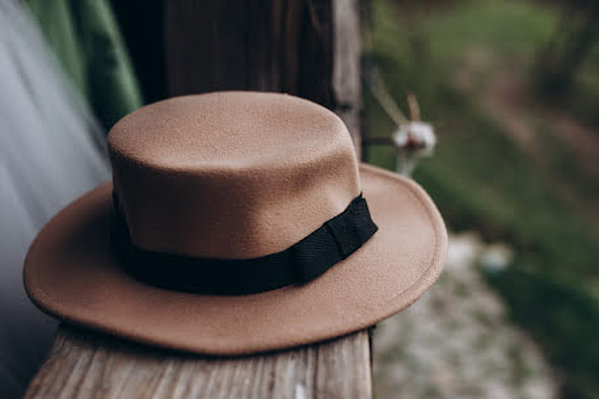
Looking at this photo, what's the depth of the black ribbon hat band, in cm? Roughly is fine. Answer: 50 cm
From the camera, how far is the brown felt hat, in cm? Roughly is fine. Answer: 49 cm
please estimate depth for the hat brim
I need it in cm. Roughly is fine. Answer: 49 cm
How far are the black ribbon hat band at (x=248, y=271) and pixel (x=22, y=172) from each other, in cm? Roughly is fine. Answer: 29 cm
How far is the hat brim at (x=245, y=319) to the brown felt hat at (x=237, y=230), in cm? Roughly is fine. Answer: 6 cm
Next, the distance between the hat crown at (x=230, y=173) and pixel (x=140, y=211). I need it in cm. Roughly is fine. Answer: 8 cm
If I'm looking through this camera, how far away is the hat crown, in cm? Roughly is fine. Answer: 48 cm
